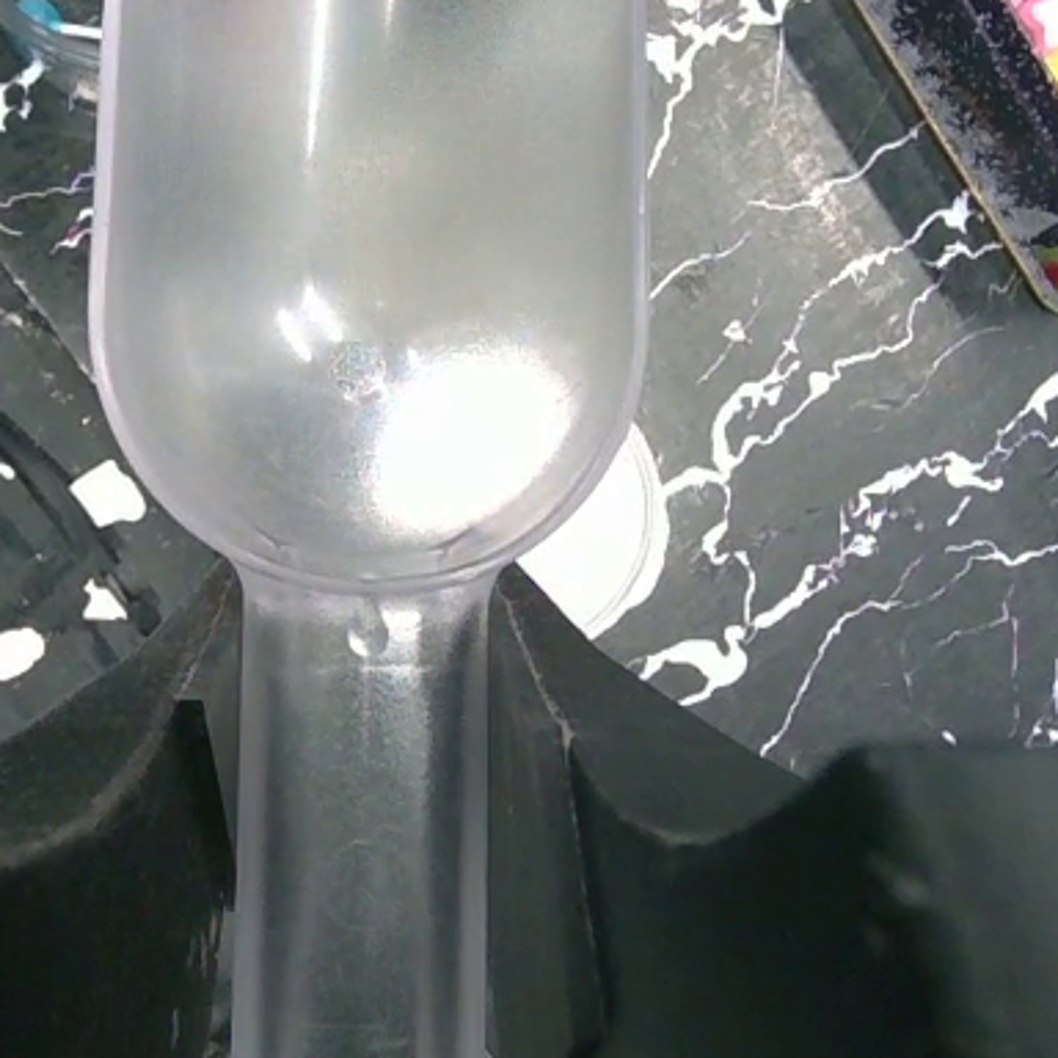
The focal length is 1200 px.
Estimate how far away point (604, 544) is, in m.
0.357
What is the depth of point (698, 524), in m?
0.366
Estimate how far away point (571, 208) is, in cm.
12.4
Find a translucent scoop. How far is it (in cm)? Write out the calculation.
Location: (370, 70)
Edges: (108, 414), (629, 414)
Size in pixels = 629 - 108 = 521 px
Real size ≈ 5.5 cm
Depth = focal length * real size / size in pixels = 1200 * 5.5 / 521 = 12.7 cm
